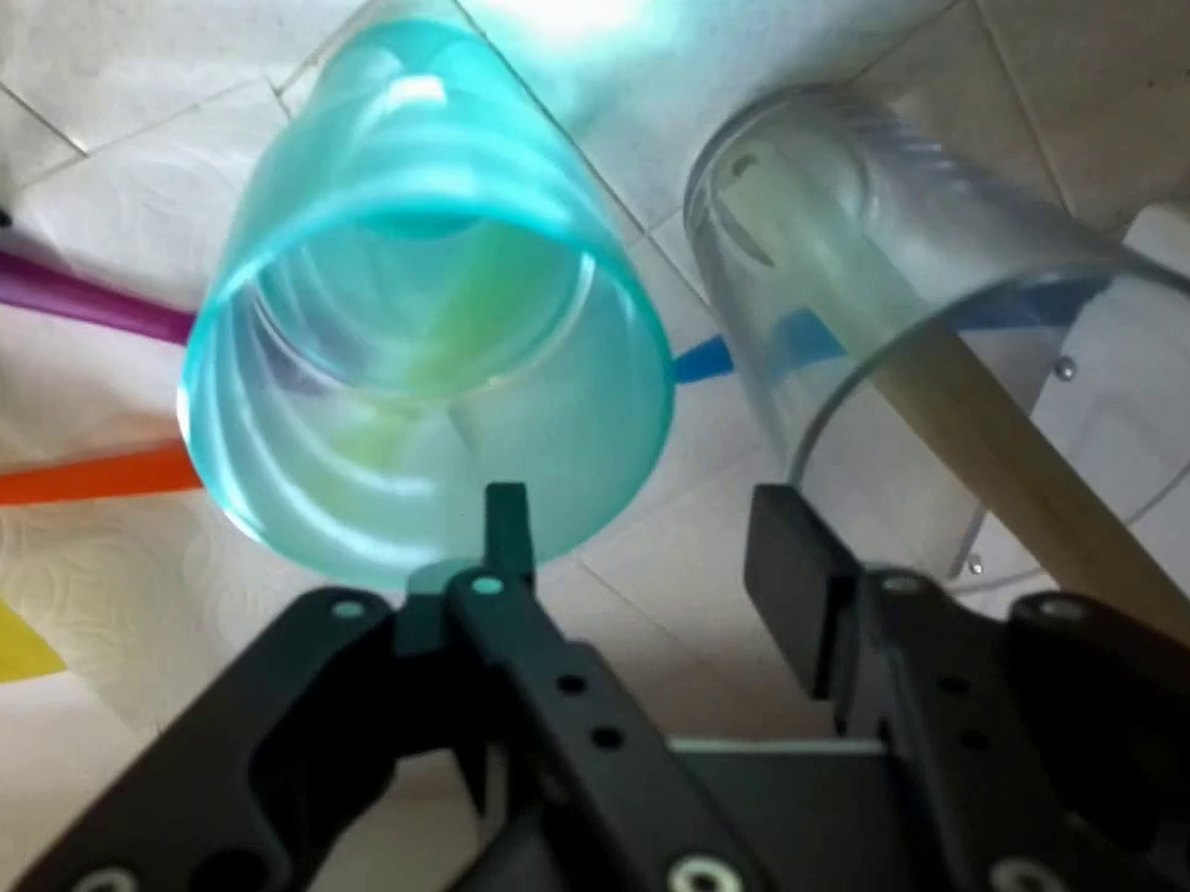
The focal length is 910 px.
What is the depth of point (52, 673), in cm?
37.6
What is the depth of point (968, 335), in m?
0.329
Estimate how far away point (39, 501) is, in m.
0.309
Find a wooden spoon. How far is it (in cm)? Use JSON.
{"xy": [1023, 465], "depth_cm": 19.8}
